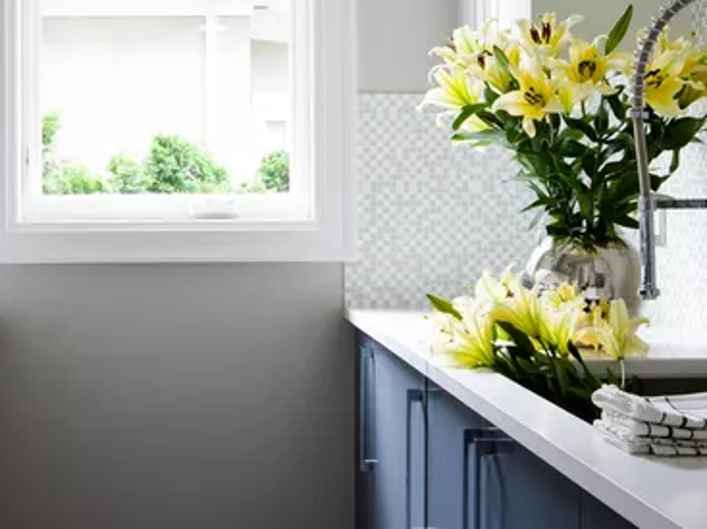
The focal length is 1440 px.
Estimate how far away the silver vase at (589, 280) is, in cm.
253.3
